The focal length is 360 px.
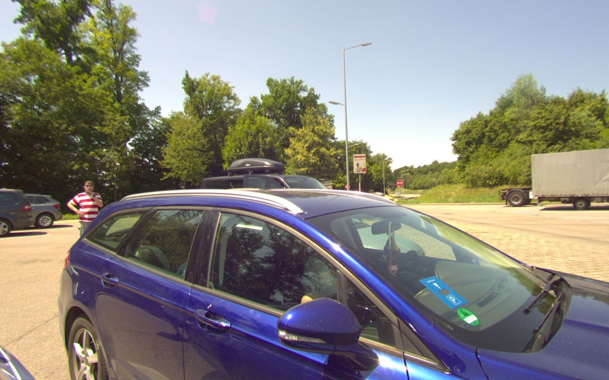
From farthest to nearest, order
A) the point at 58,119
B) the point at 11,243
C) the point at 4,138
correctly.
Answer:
the point at 58,119
the point at 4,138
the point at 11,243

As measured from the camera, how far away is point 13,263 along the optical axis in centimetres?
773

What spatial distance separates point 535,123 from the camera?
3775 cm

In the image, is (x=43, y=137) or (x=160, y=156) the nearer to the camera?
(x=43, y=137)

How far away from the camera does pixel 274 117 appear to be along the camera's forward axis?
72.3 metres

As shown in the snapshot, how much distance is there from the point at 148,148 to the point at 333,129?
73.0 ft

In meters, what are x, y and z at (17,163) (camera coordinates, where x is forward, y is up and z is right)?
(24.79, 1.82, -20.57)

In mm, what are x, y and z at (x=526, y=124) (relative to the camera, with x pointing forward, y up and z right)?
(39884, 7003, 24304)

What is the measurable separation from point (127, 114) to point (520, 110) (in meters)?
46.1

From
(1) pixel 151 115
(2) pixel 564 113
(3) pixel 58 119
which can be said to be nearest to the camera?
(3) pixel 58 119

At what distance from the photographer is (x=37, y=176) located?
2594cm

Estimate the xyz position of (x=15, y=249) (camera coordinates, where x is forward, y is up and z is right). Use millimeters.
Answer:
(9614, -1603, -8038)

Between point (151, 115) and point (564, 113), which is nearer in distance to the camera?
point (564, 113)

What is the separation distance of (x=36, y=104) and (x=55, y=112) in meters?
1.88

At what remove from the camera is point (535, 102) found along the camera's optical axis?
4281 cm

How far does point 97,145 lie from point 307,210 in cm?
3389

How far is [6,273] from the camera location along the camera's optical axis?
668cm

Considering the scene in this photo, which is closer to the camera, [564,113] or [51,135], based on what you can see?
[51,135]

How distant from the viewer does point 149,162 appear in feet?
130

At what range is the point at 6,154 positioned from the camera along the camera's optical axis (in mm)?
23711

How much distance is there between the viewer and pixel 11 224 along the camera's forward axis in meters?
12.6

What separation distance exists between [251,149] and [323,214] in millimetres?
32390

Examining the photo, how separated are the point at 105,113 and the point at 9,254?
23.7 metres
